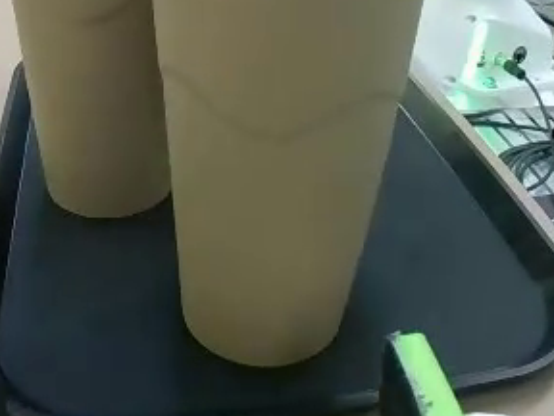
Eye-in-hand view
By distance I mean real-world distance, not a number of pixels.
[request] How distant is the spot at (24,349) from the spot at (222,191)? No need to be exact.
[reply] Approximately 110 mm
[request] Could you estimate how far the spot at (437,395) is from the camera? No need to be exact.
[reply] Approximately 114 mm
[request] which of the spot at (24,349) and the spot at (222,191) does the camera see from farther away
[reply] The spot at (24,349)
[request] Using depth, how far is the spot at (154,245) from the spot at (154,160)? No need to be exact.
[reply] Approximately 40 mm
